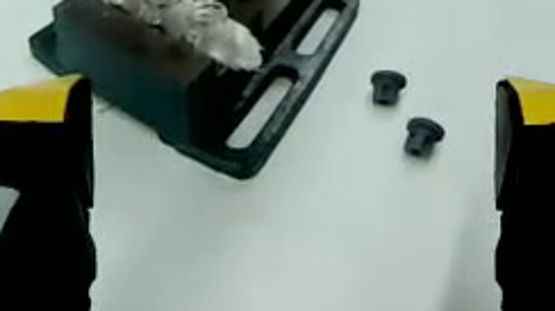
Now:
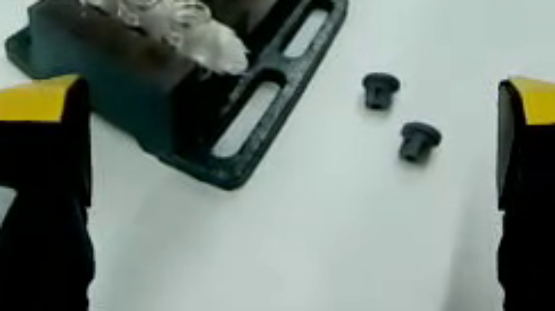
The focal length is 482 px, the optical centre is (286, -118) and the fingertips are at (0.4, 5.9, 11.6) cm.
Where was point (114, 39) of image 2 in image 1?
[135, 37]
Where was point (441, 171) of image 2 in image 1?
[444, 166]
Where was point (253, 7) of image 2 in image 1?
[268, 7]
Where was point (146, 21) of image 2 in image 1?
[166, 20]
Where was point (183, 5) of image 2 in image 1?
[201, 5]
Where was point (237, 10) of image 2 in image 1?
[252, 9]
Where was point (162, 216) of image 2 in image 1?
[176, 207]
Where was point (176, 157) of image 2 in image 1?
[193, 148]
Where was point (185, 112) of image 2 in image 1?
[201, 106]
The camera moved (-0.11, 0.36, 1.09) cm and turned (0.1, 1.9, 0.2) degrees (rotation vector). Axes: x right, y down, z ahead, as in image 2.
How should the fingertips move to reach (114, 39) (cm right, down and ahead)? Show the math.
Match in image 1: (135, 37)
Lens distortion: too large to triangulate
Estimated depth ≈ 18.5 cm
Right of the camera ≈ -7.2 cm
Down from the camera ≈ 6.6 cm
From the fingertips = (right, down, depth) − fingertips = (-7.2, 6.6, 18.5) − (0.4, 5.9, 11.6) = (-7.6, 0.7, 6.9) cm
Between the fingers? no
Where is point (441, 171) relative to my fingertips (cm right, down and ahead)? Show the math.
Match in image 1: (444, 166)
Lens distortion: too large to triangulate
Estimated depth ≈ 18.5 cm
Right of the camera ≈ 7.2 cm
Down from the camera ≈ 13.4 cm
From the fingertips = (right, down, depth) − fingertips = (7.2, 13.4, 18.5) − (0.4, 5.9, 11.6) = (6.8, 7.5, 6.9) cm
Between the fingers? no
